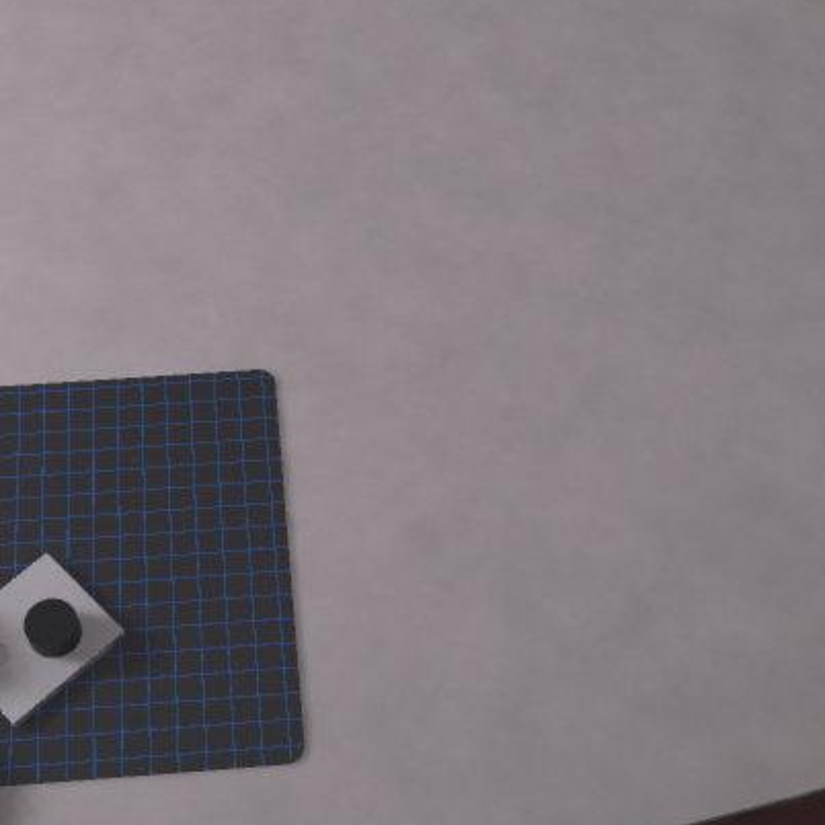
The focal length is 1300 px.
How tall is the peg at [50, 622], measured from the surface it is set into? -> Approximately 22mm.
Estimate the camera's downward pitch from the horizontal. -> Approximately 57°.
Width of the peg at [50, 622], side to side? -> Approximately 44mm.
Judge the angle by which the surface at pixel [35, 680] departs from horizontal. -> Approximately 0°.
